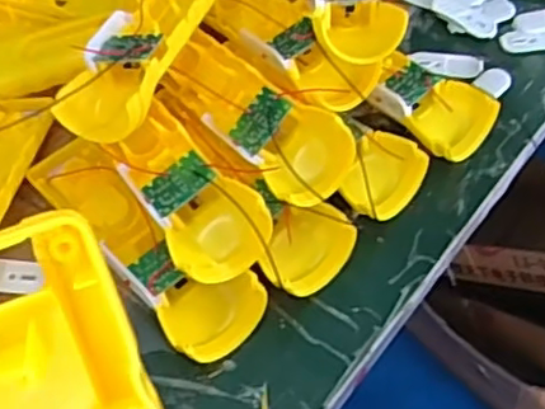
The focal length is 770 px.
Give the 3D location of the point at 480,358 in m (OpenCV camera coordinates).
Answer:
(0.259, 0.192, 0.946)

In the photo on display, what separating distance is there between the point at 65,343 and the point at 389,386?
3.423 feet

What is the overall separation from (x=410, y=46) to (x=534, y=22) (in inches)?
3.44

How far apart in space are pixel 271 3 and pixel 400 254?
0.627 feet

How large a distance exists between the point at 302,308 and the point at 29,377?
11.41 inches

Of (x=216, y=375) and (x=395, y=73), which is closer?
(x=216, y=375)

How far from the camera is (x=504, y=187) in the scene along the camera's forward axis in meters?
0.458

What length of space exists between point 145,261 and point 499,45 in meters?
0.279

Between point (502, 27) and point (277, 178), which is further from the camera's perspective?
point (502, 27)

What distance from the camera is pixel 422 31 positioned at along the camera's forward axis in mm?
533

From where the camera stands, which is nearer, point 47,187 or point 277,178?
point 277,178

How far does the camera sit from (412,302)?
0.411 metres

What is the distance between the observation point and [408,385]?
1114mm

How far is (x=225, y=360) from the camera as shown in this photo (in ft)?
1.328

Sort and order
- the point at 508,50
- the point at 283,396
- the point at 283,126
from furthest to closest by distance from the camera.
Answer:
the point at 508,50
the point at 283,126
the point at 283,396

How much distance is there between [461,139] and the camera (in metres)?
0.461

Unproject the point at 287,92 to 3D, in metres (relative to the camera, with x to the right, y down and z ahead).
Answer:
(0.009, -0.064, 0.439)

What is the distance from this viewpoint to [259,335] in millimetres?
407

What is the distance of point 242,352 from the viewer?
40.5 centimetres

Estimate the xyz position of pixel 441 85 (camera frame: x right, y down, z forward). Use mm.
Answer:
(104, -73, 466)

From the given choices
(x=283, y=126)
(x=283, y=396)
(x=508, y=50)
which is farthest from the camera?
(x=508, y=50)

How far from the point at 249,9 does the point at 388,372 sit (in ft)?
2.458

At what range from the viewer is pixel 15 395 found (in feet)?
0.434
